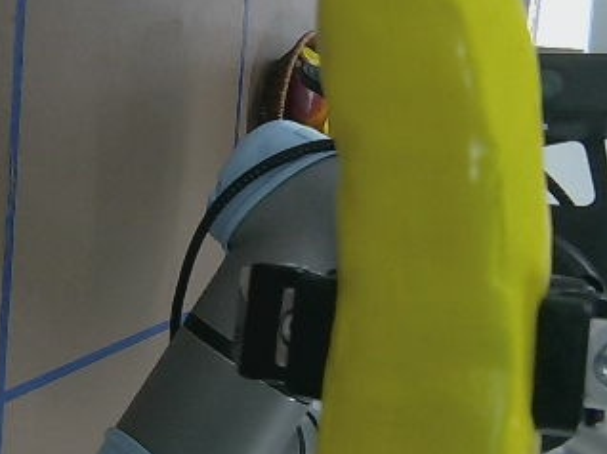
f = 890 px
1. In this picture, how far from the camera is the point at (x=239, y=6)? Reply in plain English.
I'd estimate 38.2 inches.
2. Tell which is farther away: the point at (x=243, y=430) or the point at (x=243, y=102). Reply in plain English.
The point at (x=243, y=102) lies farther out.
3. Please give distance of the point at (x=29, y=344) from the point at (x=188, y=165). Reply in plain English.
11.2 inches or so.
